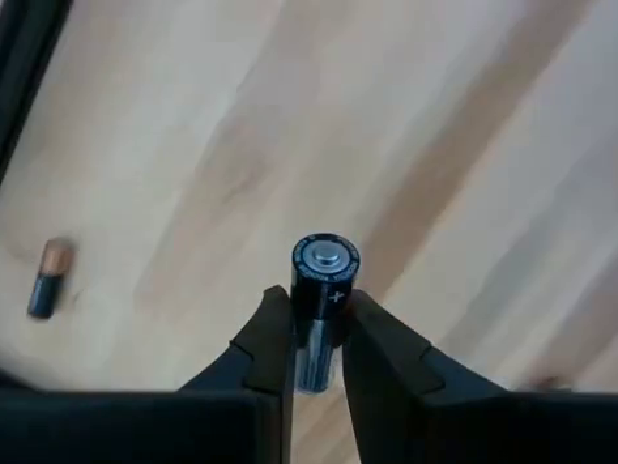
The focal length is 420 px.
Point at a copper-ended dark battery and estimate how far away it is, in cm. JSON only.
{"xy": [50, 276], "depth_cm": 26.0}
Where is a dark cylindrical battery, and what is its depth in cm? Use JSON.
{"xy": [320, 290], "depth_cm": 8.7}
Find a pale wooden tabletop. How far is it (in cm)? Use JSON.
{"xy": [450, 156], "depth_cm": 23.0}
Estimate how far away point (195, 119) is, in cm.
23.4
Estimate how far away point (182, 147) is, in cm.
23.9
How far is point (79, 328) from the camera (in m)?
0.272
